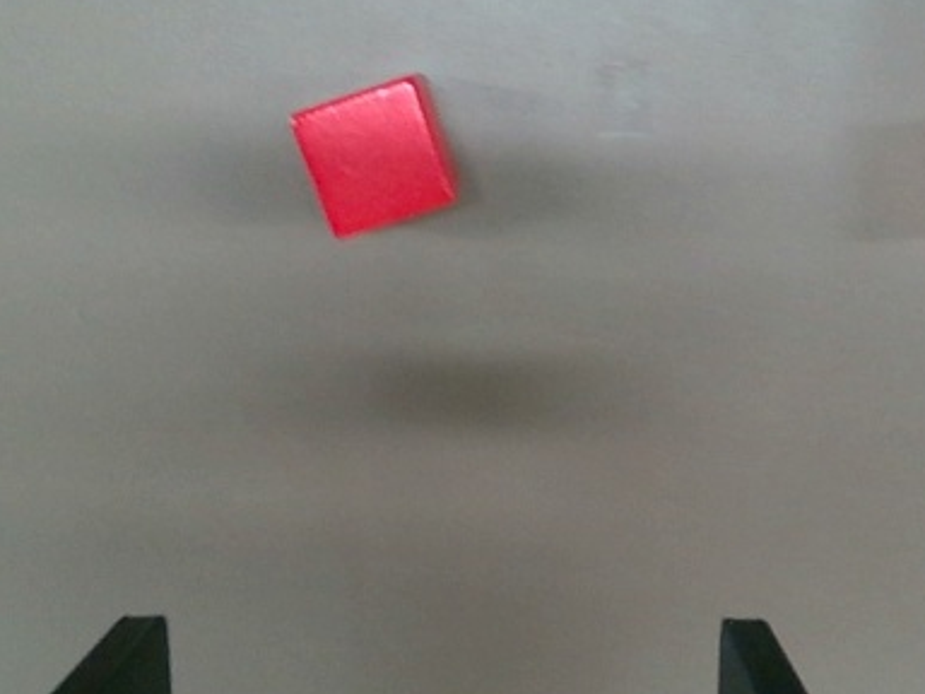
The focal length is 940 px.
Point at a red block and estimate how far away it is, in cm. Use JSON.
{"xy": [372, 145], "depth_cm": 34.8}
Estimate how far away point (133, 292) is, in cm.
40.9
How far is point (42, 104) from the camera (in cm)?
38.8
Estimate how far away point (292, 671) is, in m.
0.46
